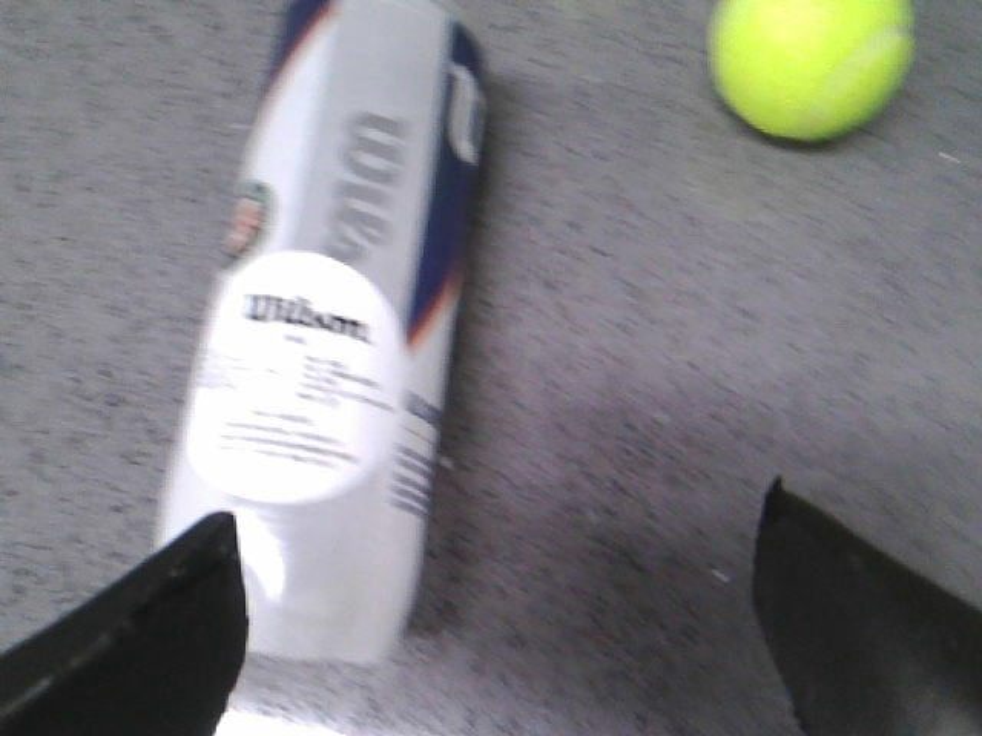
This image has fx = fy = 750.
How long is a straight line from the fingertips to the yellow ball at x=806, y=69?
About 23cm.
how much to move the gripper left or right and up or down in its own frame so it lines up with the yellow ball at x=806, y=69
11cm right, then 7cm up.
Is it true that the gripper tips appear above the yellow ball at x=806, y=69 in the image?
No.
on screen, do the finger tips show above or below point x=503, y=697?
Above.
